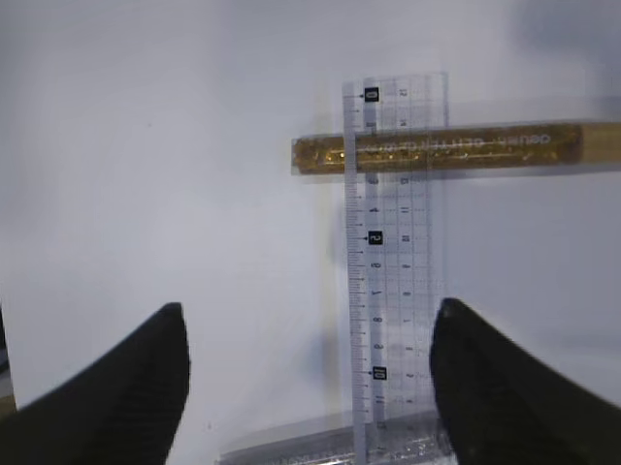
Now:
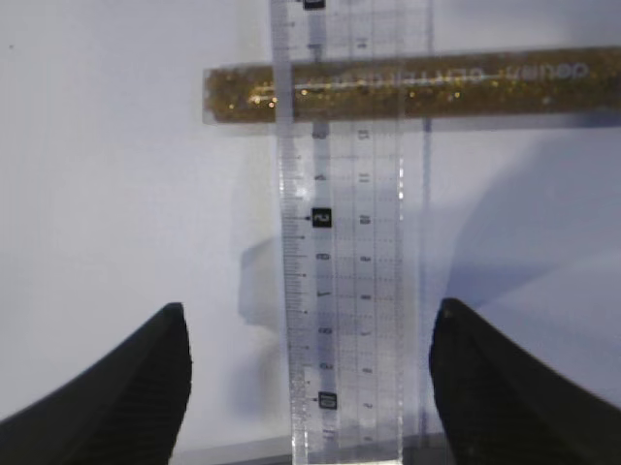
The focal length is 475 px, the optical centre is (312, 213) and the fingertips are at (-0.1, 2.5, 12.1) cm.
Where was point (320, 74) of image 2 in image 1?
[374, 141]
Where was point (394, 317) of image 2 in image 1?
[427, 307]
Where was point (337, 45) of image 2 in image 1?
[386, 123]
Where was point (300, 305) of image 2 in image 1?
[359, 301]
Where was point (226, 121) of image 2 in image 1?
[308, 173]
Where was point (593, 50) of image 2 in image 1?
[553, 126]
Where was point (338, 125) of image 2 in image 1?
[386, 175]
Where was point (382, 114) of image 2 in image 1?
[416, 168]
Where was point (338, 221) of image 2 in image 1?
[386, 240]
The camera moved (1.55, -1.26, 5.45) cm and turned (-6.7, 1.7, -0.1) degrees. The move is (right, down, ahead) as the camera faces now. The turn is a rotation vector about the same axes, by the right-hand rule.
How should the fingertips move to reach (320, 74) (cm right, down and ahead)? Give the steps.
Same point in image 1: (374, 141)
Lens distortion: small
With the camera's turn undone = (374, 141) rotated by (6.7, -1.7, 0.1) degrees = (361, 83)
Shift in x = 361 - 320 = 41 px
Pixels from centre = 361 - 312 = 49 px
Depth = (focal length * move right - pixels from centre * move ahead) / shift = (475 * 1.55 - 49 * 5.45) / 41 = (736.25 - 267.05) / 41 = 469.2 / 41 = 11.4 cm
Right of the camera = (x - centre x) * depth / focal length = (320 - 312) * 11.4 / 475 = 0.2 cm
Down from the camera = (y - centre y) * depth / focal length = (74 - 213) * 11.4 / 475 = -3.3 cm
From the fingertips = (right, down, depth) - fingertips = (0.2, -3.3, 11.4) - (-0.1, 2.5, 12.1) = (0.3, -5.8, -0.7) cm
Between the fingers? no
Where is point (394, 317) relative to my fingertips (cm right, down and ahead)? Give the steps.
Same point in image 1: (427, 307)
Lens distortion: small
With the camera's turn undone = (427, 307) rotated by (6.7, -1.7, 0.1) degrees = (410, 250)
Shift in y = 250 - 317 = -67 px
Pixels from centre = 250 - 213 = 37 px
Depth = (focal length * move down - pixels from centre * move ahead) / shift = (475 * (-1.26) - 37 * 5.45) / (-67) = (-598.5 - 201.65) / (-67) = -800.15 / (-67) = 11.9 cm
Right of the camera = (x - centre x) * depth / focal length = (394 - 312) * 11.9 / 475 = 2.1 cm
Down from the camera = (y - centre y) * depth / focal length = (317 - 213) * 11.9 / 475 = 2.6 cm
From the fingertips = (right, down, depth) - fingertips = (2.1, 2.6, 11.9) - (-0.1, 2.5, 12.1) = (2.2, 0.1, -0.2) cm
Between the fingers? maybe
